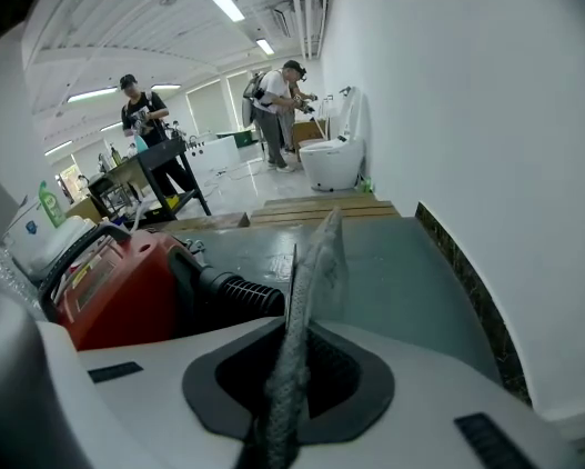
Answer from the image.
- Please report the distance between the lens and the spot at pixel (x=410, y=143).
- Around 730 mm.
- Please report the distance between the lens and the spot at pixel (x=413, y=238).
- Around 643 mm.
- Please report the distance between the lens and the spot at pixel (x=348, y=241).
- Around 688 mm.
- Please report the distance between the lens and the spot at pixel (x=397, y=147).
- Around 871 mm.
